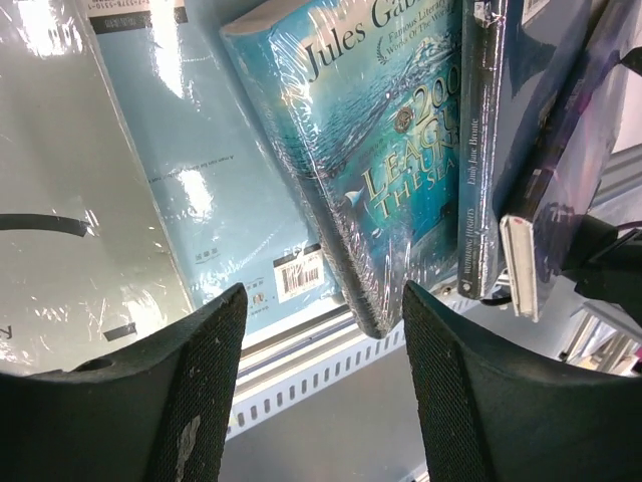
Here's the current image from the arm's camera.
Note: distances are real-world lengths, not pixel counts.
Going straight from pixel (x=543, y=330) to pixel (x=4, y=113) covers 69.8 centimetres.
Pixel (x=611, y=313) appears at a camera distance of 66.2 centimetres.
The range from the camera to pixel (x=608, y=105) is 30.0 centimetres.
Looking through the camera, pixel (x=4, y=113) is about 11.0 centimetres away.
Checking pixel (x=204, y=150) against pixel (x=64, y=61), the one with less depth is pixel (x=64, y=61).
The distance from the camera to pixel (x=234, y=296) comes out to 13.5 centimetres.
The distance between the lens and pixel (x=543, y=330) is 62.5 centimetres.
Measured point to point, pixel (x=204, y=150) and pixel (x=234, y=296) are 7.0 centimetres apart.
